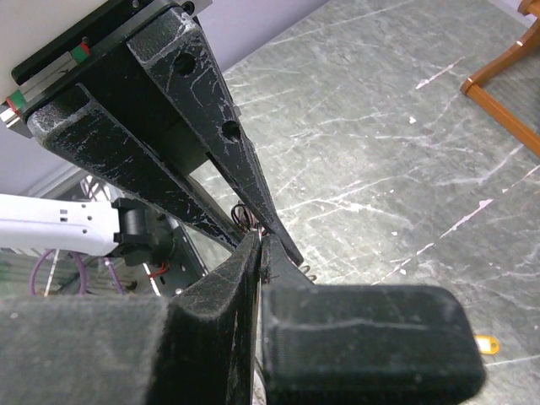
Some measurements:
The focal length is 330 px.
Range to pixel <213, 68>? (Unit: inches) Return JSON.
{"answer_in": 4.4}

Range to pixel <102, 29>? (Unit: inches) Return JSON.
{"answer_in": 4.1}

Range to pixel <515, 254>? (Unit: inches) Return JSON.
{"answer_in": 18.6}

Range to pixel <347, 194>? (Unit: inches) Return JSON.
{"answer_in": 21.7}

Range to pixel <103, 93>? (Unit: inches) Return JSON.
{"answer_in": 4.4}

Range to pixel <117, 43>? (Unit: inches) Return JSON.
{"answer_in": 4.0}

